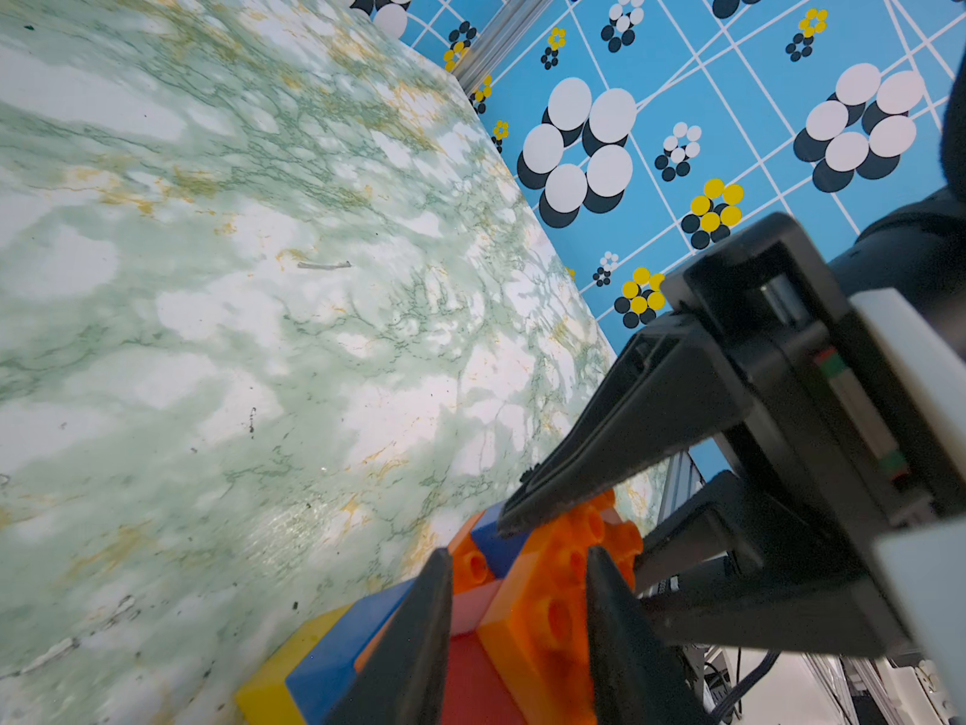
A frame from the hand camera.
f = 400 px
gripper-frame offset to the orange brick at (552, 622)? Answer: 0.9 centimetres to the right; 0.5 centimetres down; 0.8 centimetres back
